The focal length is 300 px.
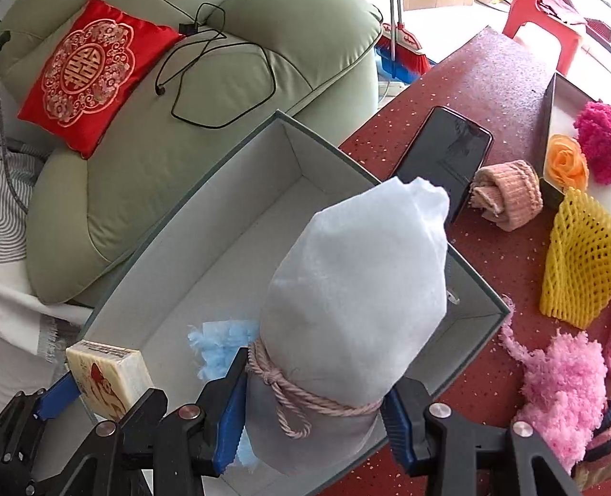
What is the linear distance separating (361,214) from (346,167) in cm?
11.3

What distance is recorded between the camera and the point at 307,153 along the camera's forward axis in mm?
222

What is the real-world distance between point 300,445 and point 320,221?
77 millimetres

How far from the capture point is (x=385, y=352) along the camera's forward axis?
7.3 centimetres

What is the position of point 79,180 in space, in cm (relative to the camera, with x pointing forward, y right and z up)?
(54.8, -54.8, 18.2)

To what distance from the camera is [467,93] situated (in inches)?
11.00

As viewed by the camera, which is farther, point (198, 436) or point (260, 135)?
point (260, 135)

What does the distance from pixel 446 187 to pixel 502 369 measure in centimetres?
17.4

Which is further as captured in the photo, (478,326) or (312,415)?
(478,326)

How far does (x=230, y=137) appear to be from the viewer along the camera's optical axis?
48.3cm

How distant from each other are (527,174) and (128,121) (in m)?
0.71

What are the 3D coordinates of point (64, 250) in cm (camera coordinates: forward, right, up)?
(46.1, -50.2, 1.3)

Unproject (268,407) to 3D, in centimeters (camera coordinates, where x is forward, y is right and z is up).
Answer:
(8.9, -1.3, -5.4)

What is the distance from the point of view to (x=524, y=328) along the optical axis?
0.670ft

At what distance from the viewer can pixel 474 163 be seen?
247mm

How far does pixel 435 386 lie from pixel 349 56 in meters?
0.55

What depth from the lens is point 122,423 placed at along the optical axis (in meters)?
0.10

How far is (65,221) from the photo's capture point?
478 mm

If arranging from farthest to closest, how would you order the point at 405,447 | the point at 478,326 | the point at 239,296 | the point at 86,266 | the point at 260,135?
the point at 86,266 → the point at 239,296 → the point at 260,135 → the point at 478,326 → the point at 405,447

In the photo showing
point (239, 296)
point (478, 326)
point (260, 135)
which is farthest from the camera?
point (239, 296)

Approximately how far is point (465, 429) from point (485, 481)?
23.2 cm

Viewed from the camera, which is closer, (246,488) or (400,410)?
(400,410)

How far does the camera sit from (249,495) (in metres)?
0.21
